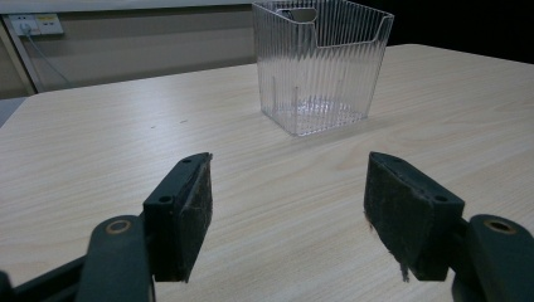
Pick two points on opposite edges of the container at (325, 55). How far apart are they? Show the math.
Actual size ≈ 12.2 cm
Edges: (258, 69), (379, 65)
Size in pixels = √((379 - 258)² + (69 - 65)²) = 121 px
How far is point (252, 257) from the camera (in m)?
0.15
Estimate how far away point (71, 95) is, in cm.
38.8
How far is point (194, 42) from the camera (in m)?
1.48
